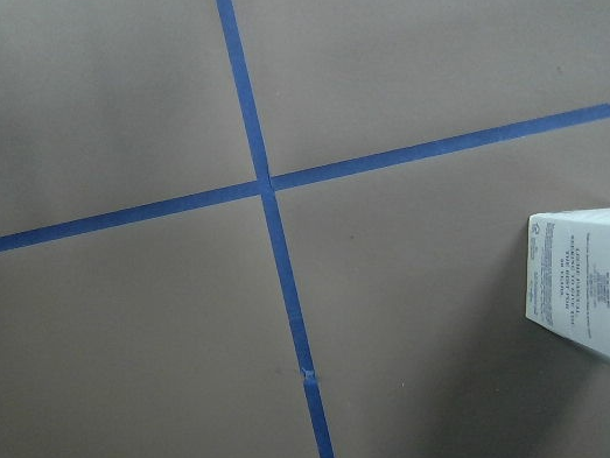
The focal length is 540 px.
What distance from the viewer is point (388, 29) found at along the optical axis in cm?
35.4

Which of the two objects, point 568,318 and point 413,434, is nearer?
point 568,318

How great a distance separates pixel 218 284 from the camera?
0.367 meters

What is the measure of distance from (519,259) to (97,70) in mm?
308

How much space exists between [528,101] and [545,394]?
7.83 inches

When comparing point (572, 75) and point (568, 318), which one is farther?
point (572, 75)

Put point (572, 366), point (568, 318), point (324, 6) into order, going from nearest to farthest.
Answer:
point (568, 318) → point (324, 6) → point (572, 366)

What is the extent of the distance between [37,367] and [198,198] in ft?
0.530

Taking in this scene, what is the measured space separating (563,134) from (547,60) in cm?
5.0

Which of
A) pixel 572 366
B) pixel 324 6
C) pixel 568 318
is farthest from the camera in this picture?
pixel 572 366

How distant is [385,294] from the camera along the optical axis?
14.52 inches

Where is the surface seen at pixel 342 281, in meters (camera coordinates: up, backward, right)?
(-0.035, -0.368, 0.025)

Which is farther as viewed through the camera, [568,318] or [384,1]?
[384,1]

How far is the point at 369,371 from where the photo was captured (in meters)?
0.373

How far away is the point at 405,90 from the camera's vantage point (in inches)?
14.07

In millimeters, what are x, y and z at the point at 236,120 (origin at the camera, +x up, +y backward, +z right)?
(72, -358, -46)

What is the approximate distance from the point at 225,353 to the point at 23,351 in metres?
0.138

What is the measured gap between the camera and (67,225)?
1.187 feet

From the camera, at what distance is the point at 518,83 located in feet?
1.175

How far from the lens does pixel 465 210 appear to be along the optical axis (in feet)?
1.197

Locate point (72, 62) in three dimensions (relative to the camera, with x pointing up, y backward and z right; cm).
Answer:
(11.0, -35.3, -15.3)

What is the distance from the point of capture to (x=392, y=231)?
365 mm

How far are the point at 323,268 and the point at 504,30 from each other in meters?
0.196
